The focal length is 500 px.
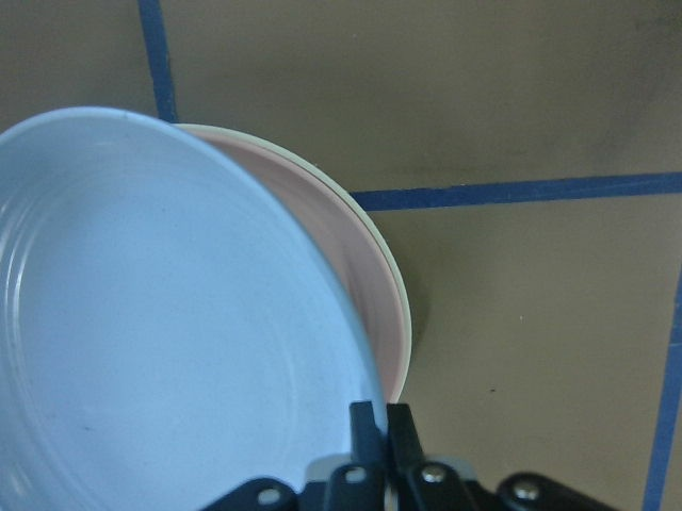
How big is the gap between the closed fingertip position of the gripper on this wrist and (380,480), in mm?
48

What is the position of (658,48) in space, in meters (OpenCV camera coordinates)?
(0.133, -0.087, 0.207)

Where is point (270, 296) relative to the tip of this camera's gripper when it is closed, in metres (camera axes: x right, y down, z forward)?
(-0.039, -0.042, 0.027)

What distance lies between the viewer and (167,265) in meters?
0.195

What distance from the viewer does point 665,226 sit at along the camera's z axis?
0.231 meters

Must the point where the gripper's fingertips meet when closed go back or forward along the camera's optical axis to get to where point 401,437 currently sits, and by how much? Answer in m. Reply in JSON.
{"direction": "back", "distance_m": 0.026}

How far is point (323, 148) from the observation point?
0.759 feet

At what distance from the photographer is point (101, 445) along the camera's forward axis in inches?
8.29

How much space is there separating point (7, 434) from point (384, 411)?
0.170 metres

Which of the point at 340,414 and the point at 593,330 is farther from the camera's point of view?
the point at 593,330

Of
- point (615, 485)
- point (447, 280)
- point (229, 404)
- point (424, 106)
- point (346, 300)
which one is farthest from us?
point (615, 485)

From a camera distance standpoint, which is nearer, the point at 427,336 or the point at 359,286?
the point at 359,286

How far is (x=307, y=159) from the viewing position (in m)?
0.233

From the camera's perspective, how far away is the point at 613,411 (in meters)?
0.265

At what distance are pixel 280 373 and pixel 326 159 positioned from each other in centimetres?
10.2

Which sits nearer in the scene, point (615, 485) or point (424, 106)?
point (424, 106)

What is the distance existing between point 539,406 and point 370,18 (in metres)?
0.213

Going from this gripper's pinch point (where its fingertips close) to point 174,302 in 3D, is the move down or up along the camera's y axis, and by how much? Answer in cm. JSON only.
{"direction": "up", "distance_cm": 3.9}

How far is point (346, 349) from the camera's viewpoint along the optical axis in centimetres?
17.1

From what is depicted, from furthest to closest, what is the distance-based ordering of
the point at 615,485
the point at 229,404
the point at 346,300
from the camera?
the point at 615,485 → the point at 229,404 → the point at 346,300

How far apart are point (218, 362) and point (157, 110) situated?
12.2cm

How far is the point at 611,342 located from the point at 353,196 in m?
0.151

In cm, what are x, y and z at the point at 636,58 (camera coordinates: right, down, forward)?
(12.5, -8.4, 20.9)

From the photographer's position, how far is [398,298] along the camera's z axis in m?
0.223

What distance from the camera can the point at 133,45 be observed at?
22.3cm

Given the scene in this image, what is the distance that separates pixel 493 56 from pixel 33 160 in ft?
0.619

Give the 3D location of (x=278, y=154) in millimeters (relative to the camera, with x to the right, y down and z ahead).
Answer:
(-27, -42, 205)
